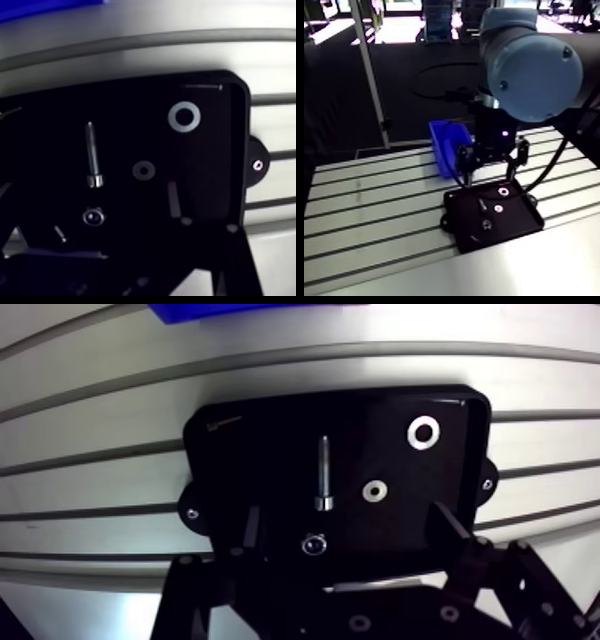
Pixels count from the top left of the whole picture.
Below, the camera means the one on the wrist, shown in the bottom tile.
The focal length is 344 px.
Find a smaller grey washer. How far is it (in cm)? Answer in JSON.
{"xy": [375, 490], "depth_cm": 23.6}
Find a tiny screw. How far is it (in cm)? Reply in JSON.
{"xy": [224, 420], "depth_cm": 20.7}
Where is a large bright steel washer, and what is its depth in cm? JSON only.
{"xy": [423, 433], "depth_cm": 21.6}
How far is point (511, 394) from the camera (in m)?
0.206
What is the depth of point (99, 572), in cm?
29.1
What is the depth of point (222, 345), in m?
0.196
